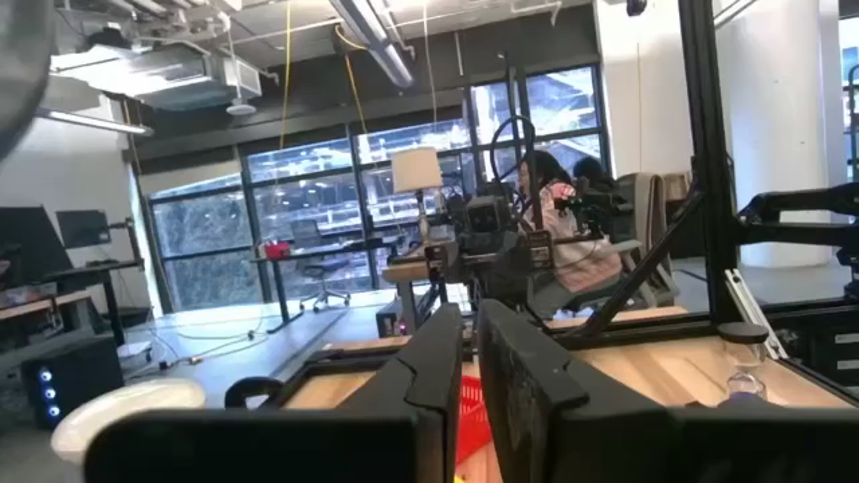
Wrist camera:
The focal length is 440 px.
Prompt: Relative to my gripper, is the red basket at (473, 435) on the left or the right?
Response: right

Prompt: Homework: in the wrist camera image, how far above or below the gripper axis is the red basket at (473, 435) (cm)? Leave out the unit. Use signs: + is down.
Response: 31.0

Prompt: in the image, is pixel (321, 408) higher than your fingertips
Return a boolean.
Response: false

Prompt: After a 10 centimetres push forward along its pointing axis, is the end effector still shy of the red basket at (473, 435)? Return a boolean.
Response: true

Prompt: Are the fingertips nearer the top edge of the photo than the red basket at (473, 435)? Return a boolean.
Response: true

